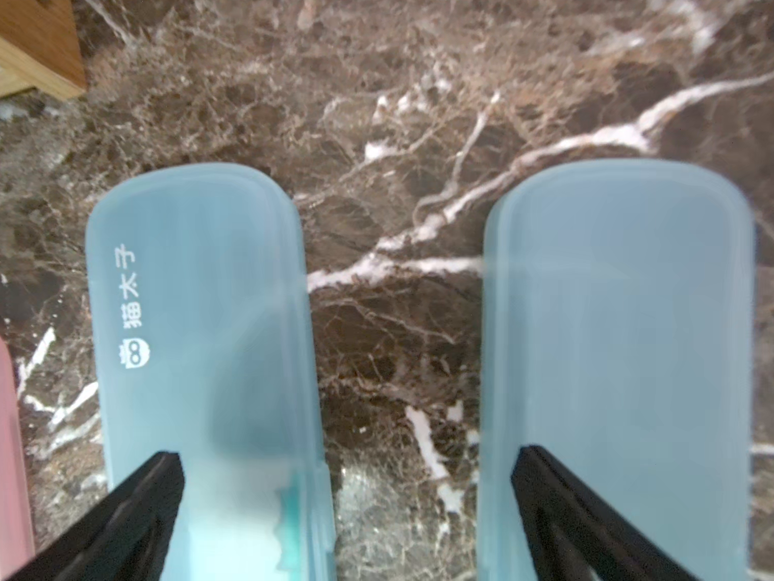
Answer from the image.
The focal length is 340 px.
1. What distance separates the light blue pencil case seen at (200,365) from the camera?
roughly 12.6 centimeters
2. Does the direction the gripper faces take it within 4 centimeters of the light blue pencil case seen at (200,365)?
no
